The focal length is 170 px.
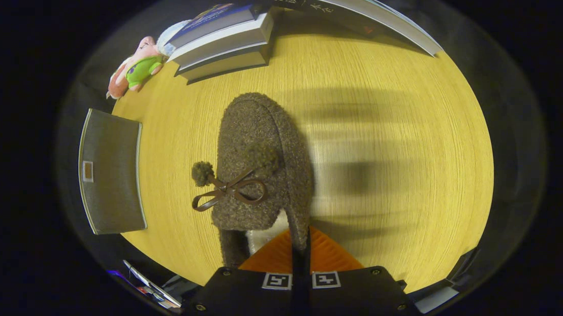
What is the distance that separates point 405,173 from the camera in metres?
0.151

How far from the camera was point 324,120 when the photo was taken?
18.3 cm

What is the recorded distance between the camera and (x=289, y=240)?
0.117 metres

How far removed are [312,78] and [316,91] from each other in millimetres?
25

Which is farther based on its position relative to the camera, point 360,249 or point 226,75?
point 226,75

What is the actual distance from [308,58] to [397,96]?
138 millimetres

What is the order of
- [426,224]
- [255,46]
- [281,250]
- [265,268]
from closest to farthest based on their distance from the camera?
1. [265,268]
2. [281,250]
3. [426,224]
4. [255,46]

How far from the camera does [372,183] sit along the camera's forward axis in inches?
6.31

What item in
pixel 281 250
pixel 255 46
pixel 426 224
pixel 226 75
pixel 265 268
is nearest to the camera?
pixel 265 268

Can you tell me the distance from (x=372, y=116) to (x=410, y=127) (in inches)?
2.10

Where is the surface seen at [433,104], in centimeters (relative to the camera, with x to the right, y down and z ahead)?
(20.9, -9.1, 14.8)

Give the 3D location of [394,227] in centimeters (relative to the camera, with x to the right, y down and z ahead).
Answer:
(12.8, 9.3, 14.5)

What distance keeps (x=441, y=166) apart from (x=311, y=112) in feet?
0.617

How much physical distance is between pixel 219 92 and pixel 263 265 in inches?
9.99

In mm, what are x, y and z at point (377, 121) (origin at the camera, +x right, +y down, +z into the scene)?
(111, -51, 167)

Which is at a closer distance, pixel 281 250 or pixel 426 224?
pixel 281 250

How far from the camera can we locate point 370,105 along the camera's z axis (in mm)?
172

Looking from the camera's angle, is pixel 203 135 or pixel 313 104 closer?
pixel 313 104

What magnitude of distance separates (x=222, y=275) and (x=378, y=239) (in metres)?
0.172

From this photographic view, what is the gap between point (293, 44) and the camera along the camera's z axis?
0.209 meters

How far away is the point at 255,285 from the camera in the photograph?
5.6 cm

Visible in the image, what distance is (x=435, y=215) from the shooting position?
0.424 ft

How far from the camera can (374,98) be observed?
17.2 centimetres
